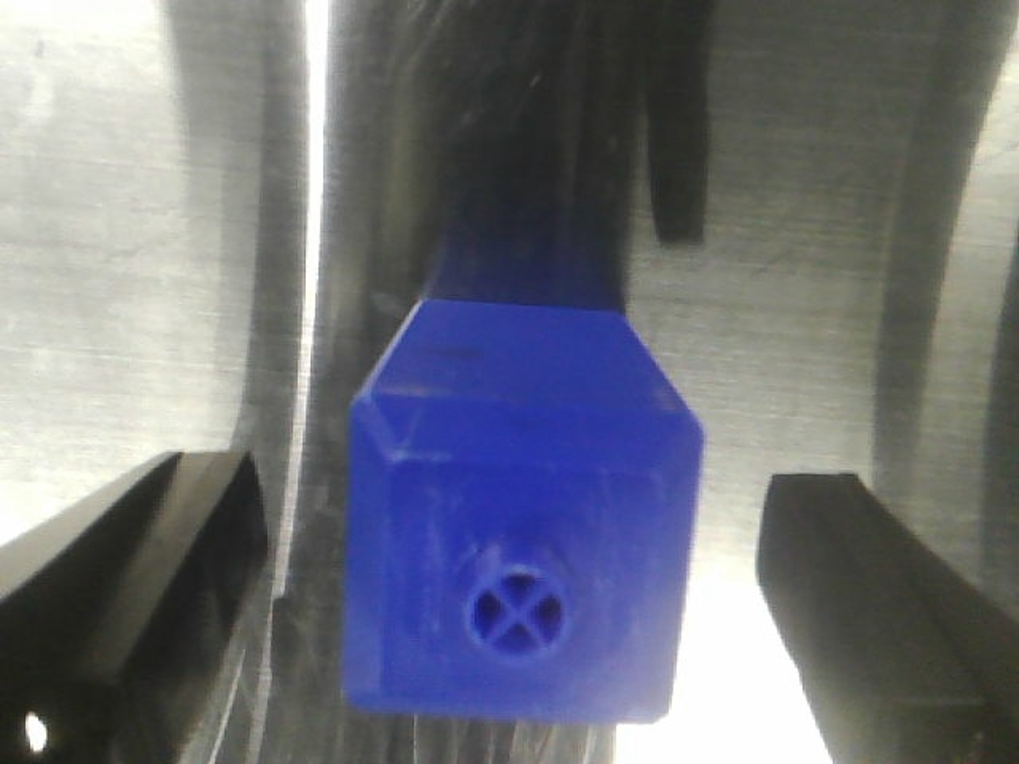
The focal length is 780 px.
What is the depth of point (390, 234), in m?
0.145
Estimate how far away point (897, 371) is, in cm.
15.1
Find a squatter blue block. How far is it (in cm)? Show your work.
Location: (526, 444)
Edges: (349, 502), (691, 521)
Apparent size = sqrt((691 - 349)^2 + (521 - 502)^2) = 343 px
True size: about 4.1 cm
Depth = focal length * true size / apparent size = 780 * 4.1 / 343 = 9.3 cm
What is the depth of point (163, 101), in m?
0.141
